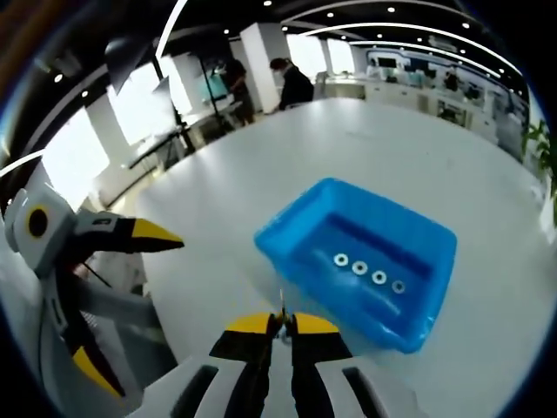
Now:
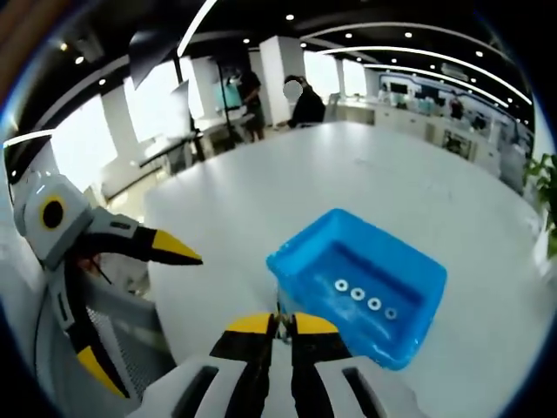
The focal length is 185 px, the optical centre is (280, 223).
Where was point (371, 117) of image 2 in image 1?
[361, 93]
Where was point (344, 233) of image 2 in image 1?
[339, 204]
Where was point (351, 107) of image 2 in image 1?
[340, 84]
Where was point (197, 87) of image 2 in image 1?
[182, 83]
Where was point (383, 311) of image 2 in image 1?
[389, 284]
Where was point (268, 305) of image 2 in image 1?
[266, 292]
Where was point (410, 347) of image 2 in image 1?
[423, 325]
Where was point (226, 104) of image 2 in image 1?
[212, 94]
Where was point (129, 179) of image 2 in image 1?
[124, 184]
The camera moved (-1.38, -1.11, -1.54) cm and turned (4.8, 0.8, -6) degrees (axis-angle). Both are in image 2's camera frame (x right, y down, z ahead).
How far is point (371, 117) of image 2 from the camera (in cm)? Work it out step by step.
Match in image 1: (361, 93)
Lens distortion: too large to triangulate
Depth by eye: about 245.5 cm
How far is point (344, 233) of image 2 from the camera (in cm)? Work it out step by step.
Match in image 1: (339, 204)
Lens distortion: small
Without the rotation = (339, 204) rotated by (-4.8, -0.8, 6) degrees = (337, 226)
Disparity in x = 337 - 344 = -7 px, too small to triangulate
Depth by eye: about 24.0 cm
